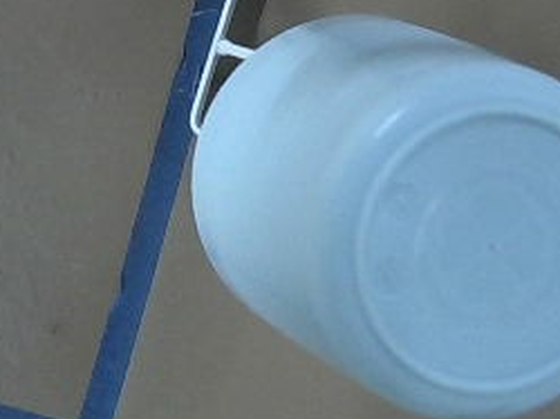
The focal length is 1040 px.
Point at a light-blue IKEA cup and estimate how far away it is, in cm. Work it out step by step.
Location: (413, 200)
Opposite edges: (353, 378), (483, 53)
Apparent size = sqrt((483 - 353)**2 + (378 - 53)**2) = 350 px
True size ~ 5.5 cm
Distance = focal length * true size / apparent size = 1040 * 5.5 / 350 = 16.3 cm
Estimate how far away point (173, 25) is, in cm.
31.6
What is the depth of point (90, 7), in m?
0.316
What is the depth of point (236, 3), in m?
0.314
